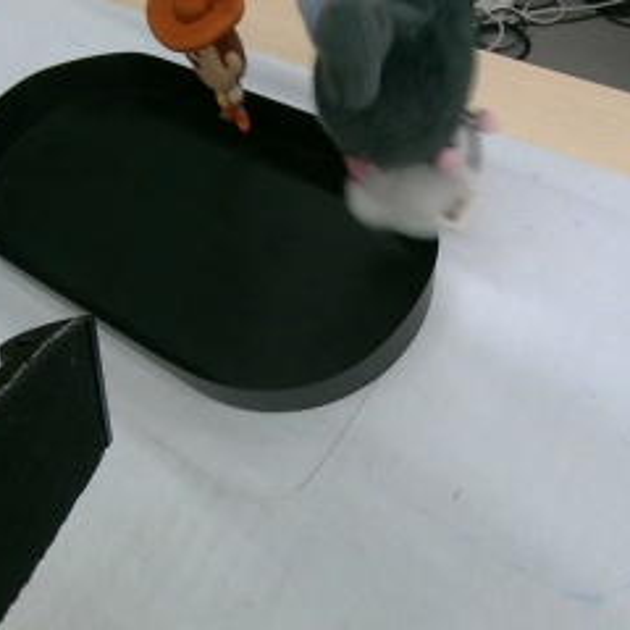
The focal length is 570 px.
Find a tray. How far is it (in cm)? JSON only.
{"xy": [174, 219], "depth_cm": 32.5}
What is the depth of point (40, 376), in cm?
7.5
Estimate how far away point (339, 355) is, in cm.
27.0
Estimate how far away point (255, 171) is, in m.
0.333
